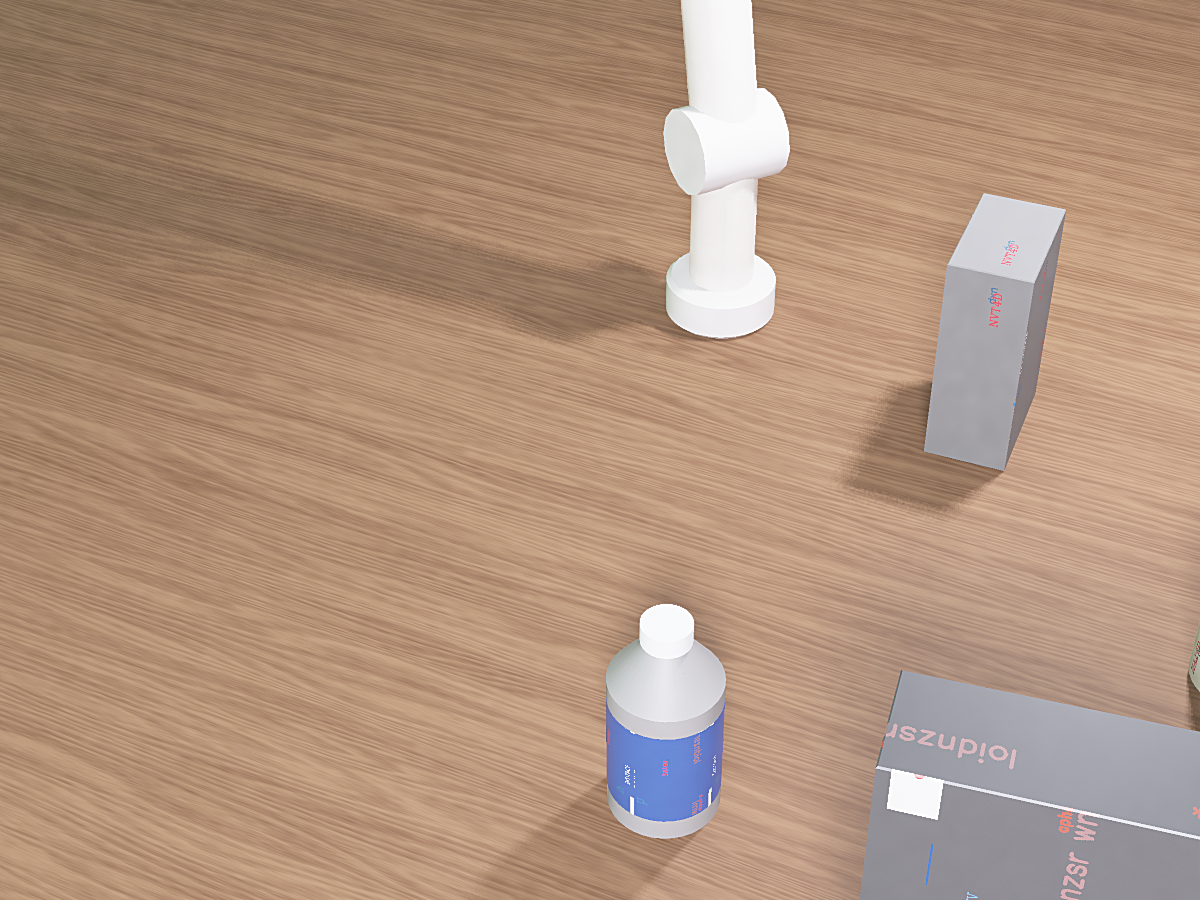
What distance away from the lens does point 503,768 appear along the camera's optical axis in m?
1.166

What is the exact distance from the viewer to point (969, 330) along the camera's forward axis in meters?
1.323

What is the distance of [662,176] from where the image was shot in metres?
1.709

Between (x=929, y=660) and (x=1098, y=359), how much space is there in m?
0.371

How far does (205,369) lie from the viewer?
1.488 meters

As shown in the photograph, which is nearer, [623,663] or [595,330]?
[623,663]

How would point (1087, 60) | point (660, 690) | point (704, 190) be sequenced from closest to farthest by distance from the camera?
point (660, 690) → point (704, 190) → point (1087, 60)

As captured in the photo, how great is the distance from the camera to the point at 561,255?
1610 millimetres

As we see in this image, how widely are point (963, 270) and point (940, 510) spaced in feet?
0.567

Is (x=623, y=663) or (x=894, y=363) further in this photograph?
(x=894, y=363)

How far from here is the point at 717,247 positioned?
147.9 centimetres

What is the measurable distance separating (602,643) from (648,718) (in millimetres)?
190

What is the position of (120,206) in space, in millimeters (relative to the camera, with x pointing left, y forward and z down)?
(420, 1677, -213)

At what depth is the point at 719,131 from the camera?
4.631ft

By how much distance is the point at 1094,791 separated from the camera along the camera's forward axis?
2.537 ft

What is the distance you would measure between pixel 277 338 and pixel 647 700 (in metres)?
0.584

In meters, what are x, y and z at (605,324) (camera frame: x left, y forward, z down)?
(-0.004, 1.531, -0.100)
